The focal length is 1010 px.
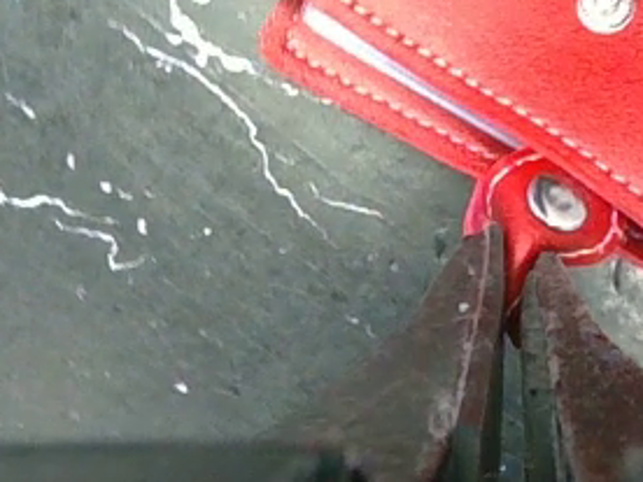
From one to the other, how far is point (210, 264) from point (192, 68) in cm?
3.4

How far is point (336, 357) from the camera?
184 millimetres

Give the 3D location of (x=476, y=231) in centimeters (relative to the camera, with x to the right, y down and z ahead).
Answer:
(2.4, -0.1, 15.2)

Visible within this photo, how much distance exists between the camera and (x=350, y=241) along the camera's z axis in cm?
18.1

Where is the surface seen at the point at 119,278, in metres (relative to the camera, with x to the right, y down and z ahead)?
(-0.034, 0.006, 0.189)

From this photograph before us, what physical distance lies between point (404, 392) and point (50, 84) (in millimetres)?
114

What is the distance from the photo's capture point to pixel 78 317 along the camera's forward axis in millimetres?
191

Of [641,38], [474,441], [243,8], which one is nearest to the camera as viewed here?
[474,441]

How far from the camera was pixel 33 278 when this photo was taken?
192 mm

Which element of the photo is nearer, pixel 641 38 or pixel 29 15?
pixel 641 38

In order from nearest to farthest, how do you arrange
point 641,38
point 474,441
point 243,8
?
point 474,441 < point 641,38 < point 243,8

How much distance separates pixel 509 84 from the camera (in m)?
0.149

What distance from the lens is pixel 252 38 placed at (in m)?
0.179

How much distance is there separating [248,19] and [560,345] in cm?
9.7

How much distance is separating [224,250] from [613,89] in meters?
0.075

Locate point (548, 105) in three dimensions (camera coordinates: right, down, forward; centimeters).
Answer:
(3.4, -2.0, 14.8)

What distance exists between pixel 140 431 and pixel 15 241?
0.132 feet

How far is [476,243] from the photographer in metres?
0.146

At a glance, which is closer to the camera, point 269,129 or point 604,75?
point 604,75

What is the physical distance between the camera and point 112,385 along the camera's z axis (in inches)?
7.56

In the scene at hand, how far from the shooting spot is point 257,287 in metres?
0.185

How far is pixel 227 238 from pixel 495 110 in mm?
58

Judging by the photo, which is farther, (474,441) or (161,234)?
(161,234)
